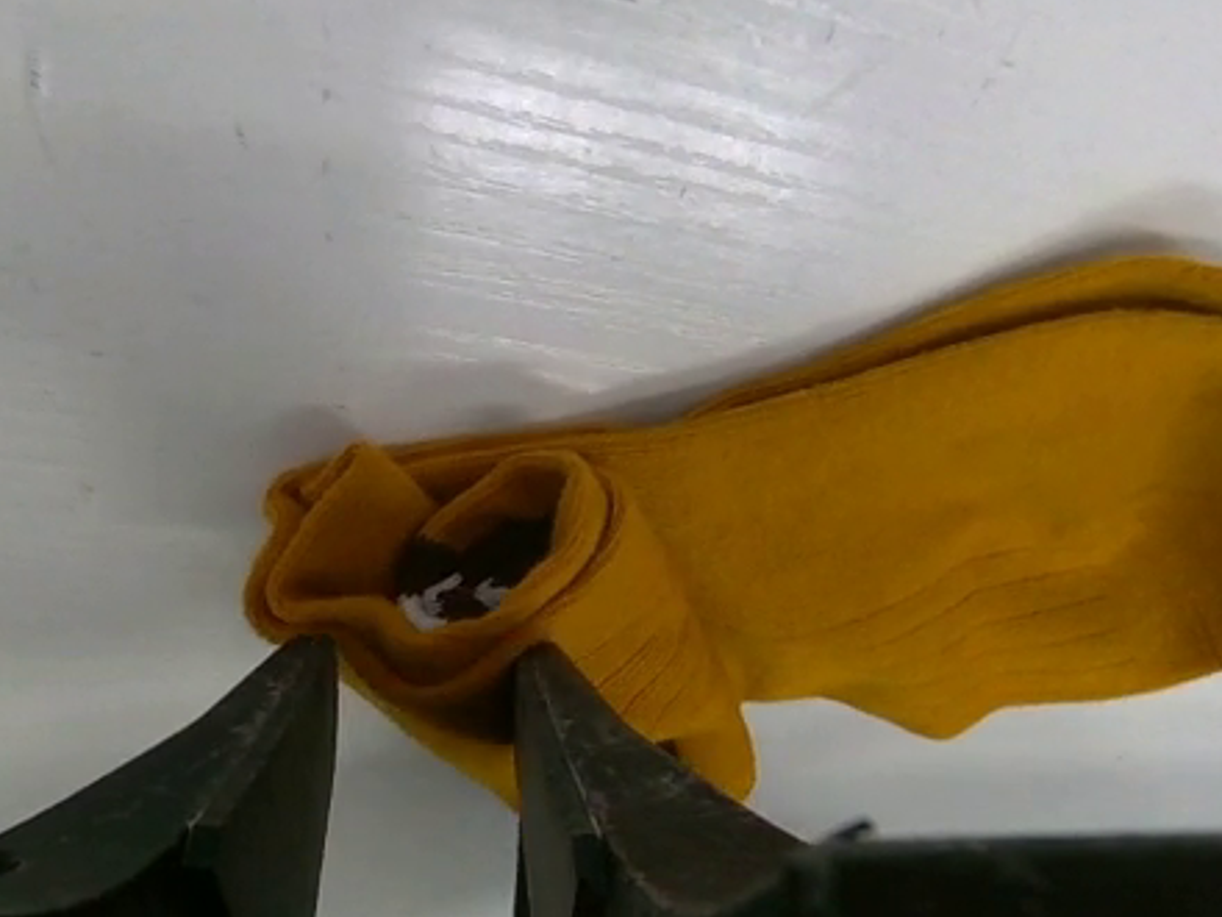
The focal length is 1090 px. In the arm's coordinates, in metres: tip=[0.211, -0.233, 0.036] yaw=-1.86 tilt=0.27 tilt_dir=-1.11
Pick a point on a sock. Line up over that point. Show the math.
Sock: at (1062, 487)
Where the gripper would land: (420, 656)
Offset right in the image ≈ 0.105 m
Offset up in the image ≈ 0.004 m
Image right, in the arm's axes = (cos(yaw), sin(yaw)) = (cos(-1.86), sin(-1.86)) = (-0.285, -0.958)
Image up, in the arm's axes = (-sin(yaw), cos(yaw)) = (0.958, -0.285)
Move = offset right × image right + offset up × image up = 0.105 × (-0.285, -0.958) + 0.004 × (0.958, -0.285) = (-0.026, -0.102) m
Target = tip + move = (0.211, -0.233) + (-0.026, -0.102) = (0.185, -0.335) m
Length of the move = √((-0.026)² + (-0.102)²) = 0.105 m
Lined up before the move (within 0.02 m)? 0.105 ≥ 0.02, so no
